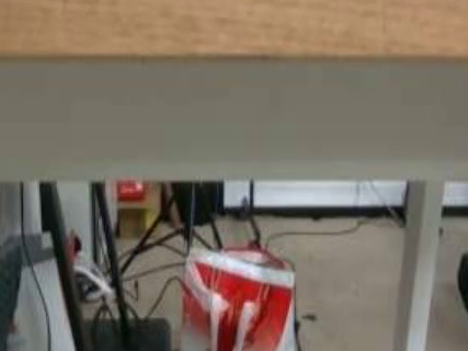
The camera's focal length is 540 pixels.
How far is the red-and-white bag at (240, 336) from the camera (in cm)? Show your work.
True size ≈ 29.7 cm
Edge pixels: (182, 336), (294, 336)
Size in the image = 294 - 182 = 112 px
Distance = focal length × true size / size in the image = 540 × 29.7 / 112 = 143.2 cm
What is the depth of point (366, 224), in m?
2.98
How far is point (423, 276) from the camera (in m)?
0.79
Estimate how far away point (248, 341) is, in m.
1.36
